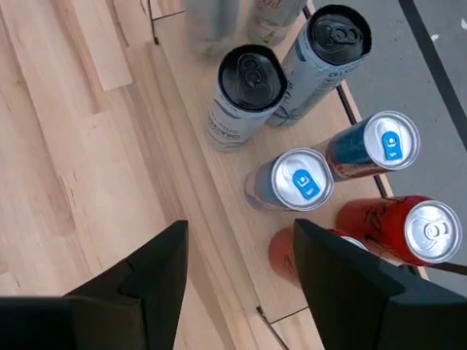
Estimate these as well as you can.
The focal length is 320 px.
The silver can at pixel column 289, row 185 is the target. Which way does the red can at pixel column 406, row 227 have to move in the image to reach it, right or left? left
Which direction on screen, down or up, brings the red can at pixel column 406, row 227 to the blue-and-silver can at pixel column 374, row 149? up
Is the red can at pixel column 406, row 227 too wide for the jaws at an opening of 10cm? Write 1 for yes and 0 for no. 0
